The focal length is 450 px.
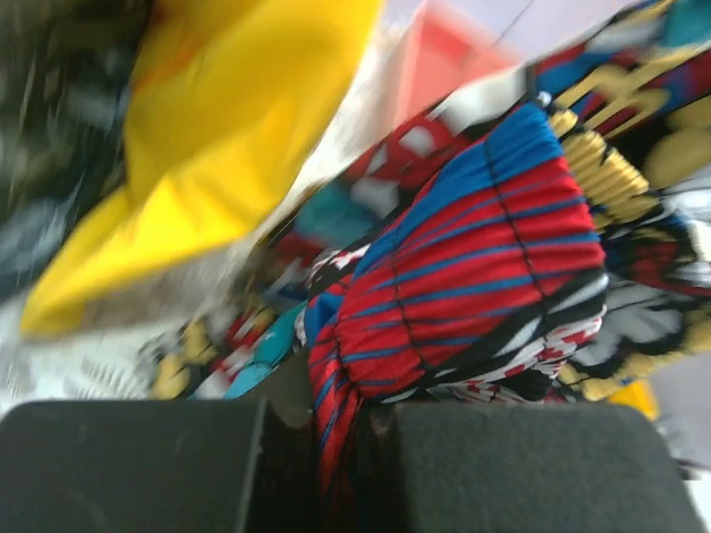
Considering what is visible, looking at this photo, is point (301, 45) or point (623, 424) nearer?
point (623, 424)

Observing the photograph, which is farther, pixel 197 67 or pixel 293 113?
pixel 197 67

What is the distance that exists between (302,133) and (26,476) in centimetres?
25.3

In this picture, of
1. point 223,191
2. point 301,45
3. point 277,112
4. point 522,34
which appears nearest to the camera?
point 301,45

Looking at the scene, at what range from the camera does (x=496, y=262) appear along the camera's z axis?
72 millimetres

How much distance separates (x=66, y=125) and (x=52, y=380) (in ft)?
0.662

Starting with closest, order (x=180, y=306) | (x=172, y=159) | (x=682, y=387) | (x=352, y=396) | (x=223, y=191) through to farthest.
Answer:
1. (x=352, y=396)
2. (x=223, y=191)
3. (x=172, y=159)
4. (x=180, y=306)
5. (x=682, y=387)

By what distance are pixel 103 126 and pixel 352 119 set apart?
0.313 m

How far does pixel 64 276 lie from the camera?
1.082 feet

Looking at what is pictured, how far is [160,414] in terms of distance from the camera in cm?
3.3

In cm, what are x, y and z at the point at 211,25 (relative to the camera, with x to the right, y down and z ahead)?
(-10.5, -17.5, 32.1)

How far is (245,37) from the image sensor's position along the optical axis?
0.836 feet

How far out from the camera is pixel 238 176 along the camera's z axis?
11.75 inches

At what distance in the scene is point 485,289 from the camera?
0.072m

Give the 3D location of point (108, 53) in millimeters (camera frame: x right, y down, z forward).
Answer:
(-221, -190, 393)

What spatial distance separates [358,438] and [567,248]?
0.046 m

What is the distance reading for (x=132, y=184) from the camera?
1.282 ft

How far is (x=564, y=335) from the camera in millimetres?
72

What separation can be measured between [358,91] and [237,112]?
37.3cm

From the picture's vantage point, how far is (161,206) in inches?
12.15

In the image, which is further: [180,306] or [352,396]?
[180,306]

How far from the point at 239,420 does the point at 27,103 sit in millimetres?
336

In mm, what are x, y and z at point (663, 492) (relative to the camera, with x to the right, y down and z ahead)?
(21, 15, 30)
